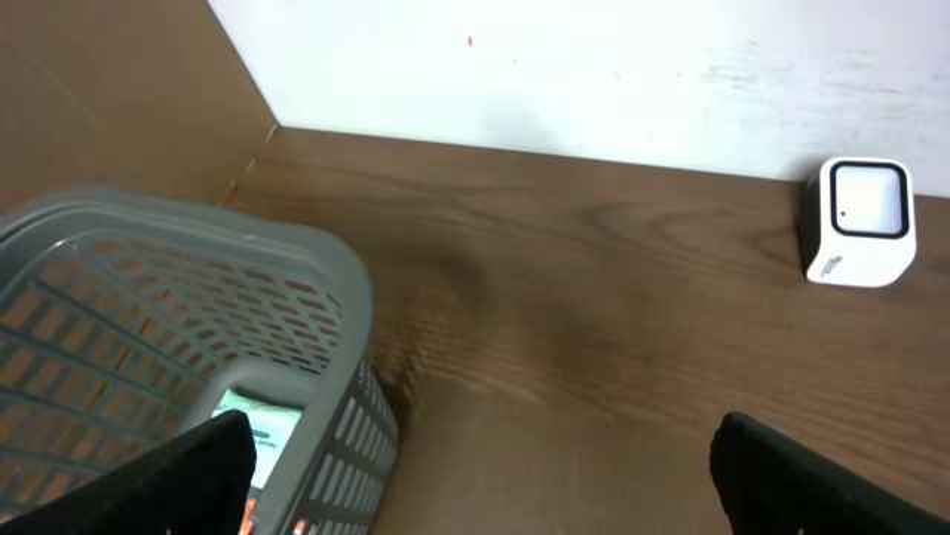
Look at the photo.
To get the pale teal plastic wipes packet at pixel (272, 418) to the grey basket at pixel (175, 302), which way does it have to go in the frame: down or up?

up

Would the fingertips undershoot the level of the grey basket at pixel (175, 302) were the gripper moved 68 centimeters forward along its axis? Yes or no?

no

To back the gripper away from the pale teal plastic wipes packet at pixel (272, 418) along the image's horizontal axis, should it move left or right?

right

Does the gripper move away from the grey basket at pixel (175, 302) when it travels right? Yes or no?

yes

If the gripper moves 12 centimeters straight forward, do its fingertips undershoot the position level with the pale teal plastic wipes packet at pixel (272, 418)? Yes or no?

yes

